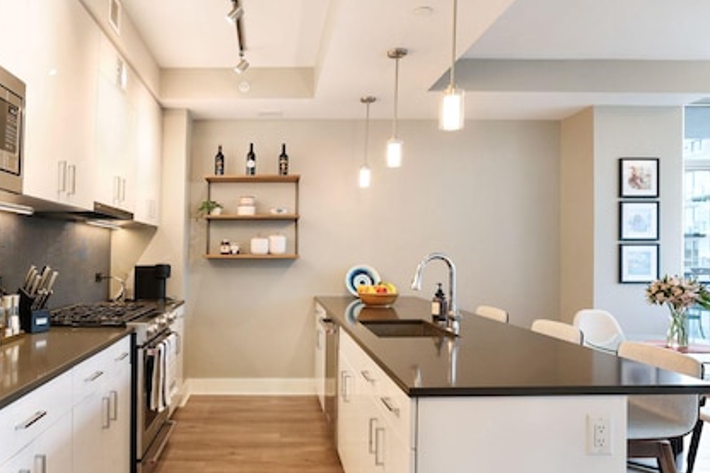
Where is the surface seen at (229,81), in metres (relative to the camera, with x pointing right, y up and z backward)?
(-1.08, 1.31, -4.14)

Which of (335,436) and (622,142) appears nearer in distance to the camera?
(335,436)

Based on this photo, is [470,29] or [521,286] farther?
[521,286]

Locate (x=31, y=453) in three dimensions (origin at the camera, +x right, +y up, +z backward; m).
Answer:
(-1.00, -0.67, -1.40)

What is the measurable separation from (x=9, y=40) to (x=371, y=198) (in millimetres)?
3549

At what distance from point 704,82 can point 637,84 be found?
510 millimetres

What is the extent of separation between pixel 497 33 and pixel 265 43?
65.3 inches

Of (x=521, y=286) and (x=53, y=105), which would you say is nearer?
(x=53, y=105)

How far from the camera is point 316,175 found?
16.0ft

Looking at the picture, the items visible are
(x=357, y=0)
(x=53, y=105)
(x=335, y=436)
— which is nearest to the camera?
(x=53, y=105)

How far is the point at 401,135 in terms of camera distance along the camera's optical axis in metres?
5.04

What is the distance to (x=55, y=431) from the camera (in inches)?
61.5

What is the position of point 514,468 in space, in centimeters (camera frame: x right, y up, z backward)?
(46, -69, -156)

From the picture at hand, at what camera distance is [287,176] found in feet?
15.2

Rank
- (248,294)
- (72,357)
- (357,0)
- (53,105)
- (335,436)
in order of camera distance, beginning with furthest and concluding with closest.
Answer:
(248,294) > (335,436) > (357,0) > (53,105) > (72,357)

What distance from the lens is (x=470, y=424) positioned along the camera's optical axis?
1.54m

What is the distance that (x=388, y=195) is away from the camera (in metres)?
4.99

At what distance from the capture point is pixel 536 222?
522 cm

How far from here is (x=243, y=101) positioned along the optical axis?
4233 mm

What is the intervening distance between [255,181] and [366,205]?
1105 mm

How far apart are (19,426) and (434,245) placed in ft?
13.6

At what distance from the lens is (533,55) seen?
4.26 m

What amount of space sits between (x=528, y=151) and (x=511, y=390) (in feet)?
13.3
